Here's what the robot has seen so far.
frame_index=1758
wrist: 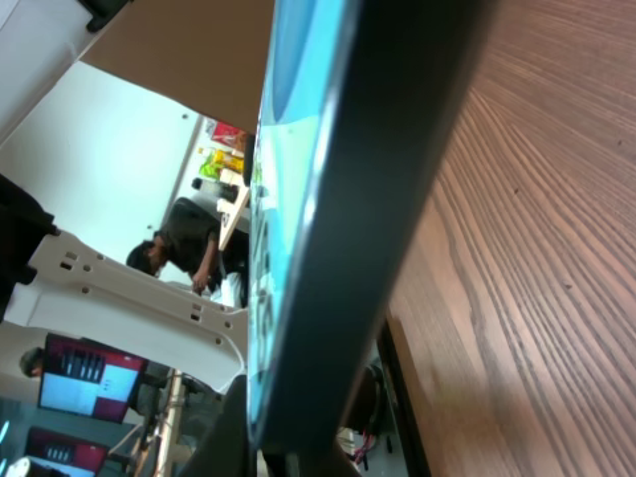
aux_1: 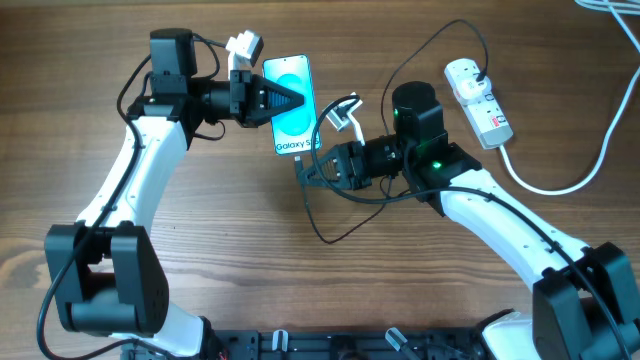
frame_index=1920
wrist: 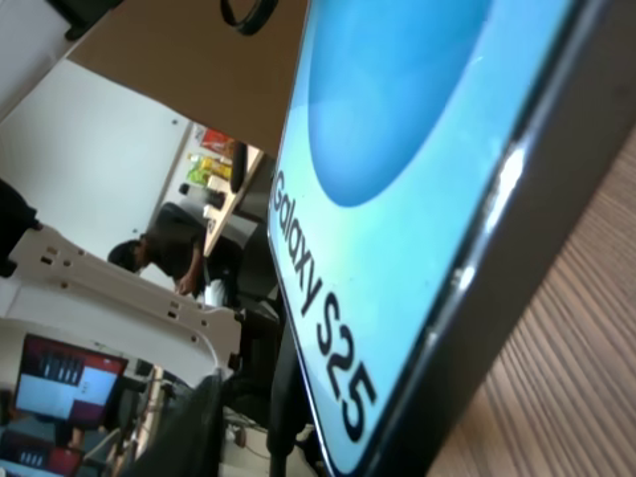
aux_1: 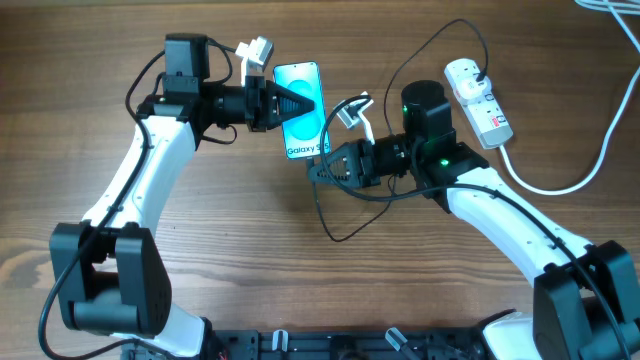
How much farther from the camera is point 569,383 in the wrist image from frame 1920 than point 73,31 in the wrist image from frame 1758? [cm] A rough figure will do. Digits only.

10

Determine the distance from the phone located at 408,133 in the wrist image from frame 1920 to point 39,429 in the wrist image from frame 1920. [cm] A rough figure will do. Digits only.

221

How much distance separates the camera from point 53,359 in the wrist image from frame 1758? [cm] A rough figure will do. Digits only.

148

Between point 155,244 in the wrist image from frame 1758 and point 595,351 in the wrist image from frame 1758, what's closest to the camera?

point 595,351 in the wrist image from frame 1758

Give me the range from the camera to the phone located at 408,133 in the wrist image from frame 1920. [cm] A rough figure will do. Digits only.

4

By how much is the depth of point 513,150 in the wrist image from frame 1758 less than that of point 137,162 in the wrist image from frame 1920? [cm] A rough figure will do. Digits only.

221

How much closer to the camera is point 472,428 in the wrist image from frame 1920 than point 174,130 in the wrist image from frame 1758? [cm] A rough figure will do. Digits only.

226

